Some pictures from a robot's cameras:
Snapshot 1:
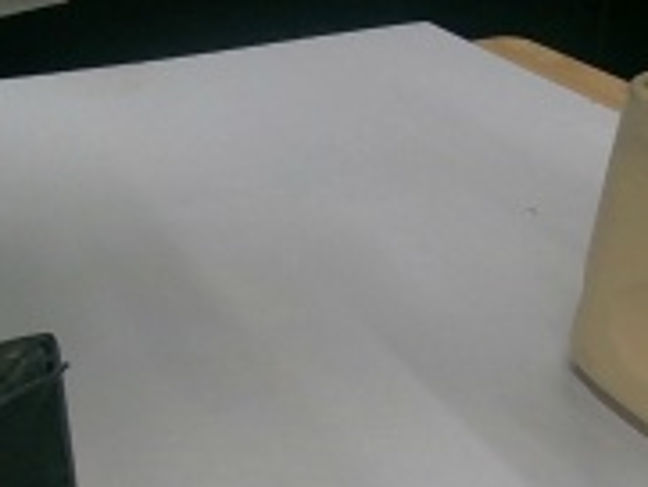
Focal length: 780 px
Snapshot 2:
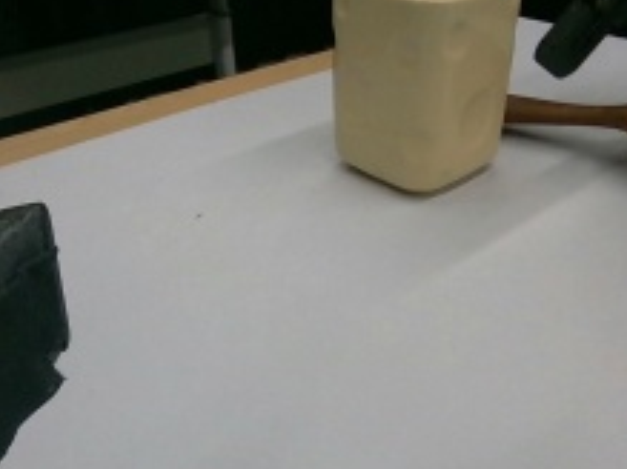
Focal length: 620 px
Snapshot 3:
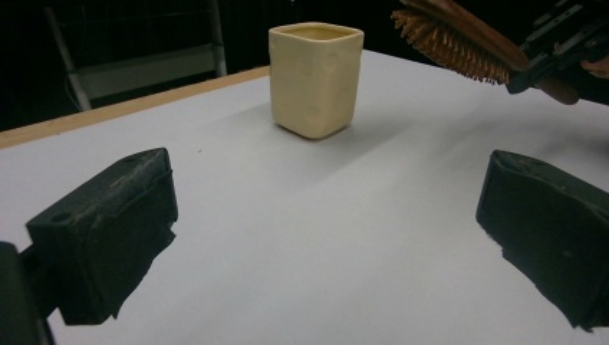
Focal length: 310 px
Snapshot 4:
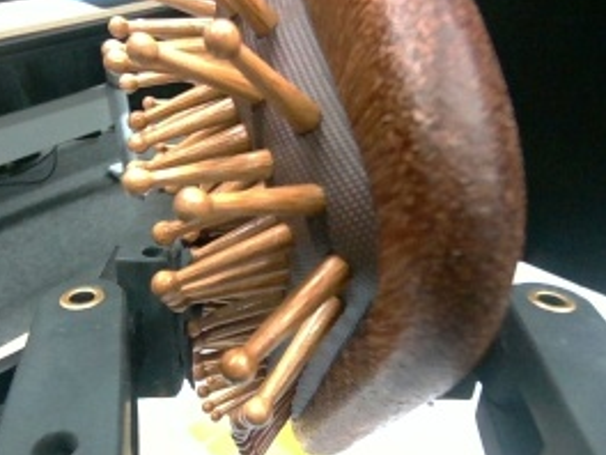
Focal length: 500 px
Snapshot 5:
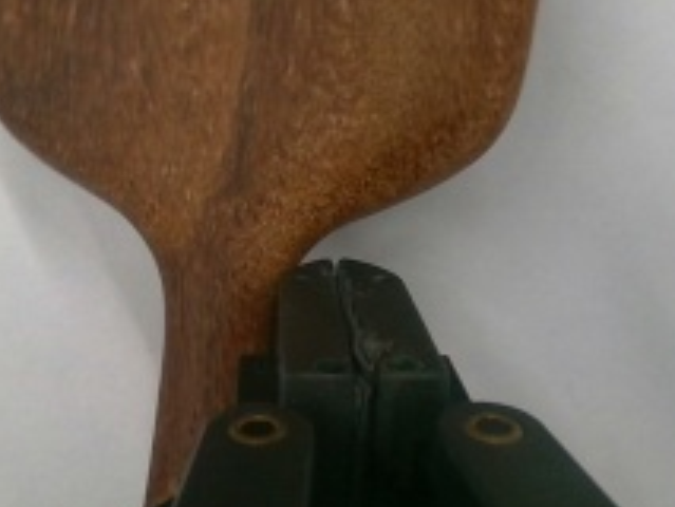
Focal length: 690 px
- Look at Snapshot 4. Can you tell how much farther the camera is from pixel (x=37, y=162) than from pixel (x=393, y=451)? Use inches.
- 61.2 inches
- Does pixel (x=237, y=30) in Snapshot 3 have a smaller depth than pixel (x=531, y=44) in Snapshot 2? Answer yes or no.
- no
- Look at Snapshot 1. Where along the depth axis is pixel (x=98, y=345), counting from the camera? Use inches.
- 11.7 inches
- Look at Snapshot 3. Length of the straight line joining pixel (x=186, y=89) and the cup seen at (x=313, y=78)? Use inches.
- 12.1 inches
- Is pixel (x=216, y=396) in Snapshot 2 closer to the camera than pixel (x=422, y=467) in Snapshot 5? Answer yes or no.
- no
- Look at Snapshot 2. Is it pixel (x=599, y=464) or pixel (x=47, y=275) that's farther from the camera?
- pixel (x=599, y=464)
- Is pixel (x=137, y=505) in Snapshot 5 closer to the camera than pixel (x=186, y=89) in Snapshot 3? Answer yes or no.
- yes
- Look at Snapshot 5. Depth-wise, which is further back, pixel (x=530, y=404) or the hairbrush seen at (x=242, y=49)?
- pixel (x=530, y=404)
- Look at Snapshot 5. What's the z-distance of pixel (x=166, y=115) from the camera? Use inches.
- 3.4 inches
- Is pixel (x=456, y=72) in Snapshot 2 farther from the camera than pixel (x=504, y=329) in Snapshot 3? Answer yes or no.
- yes
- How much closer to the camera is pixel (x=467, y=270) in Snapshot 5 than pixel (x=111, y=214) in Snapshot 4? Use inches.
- 61.6 inches
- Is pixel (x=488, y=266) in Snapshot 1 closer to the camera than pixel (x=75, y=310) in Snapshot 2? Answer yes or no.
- no
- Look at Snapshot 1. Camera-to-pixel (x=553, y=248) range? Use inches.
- 14.1 inches
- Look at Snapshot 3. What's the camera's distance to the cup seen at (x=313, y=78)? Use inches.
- 12.1 inches
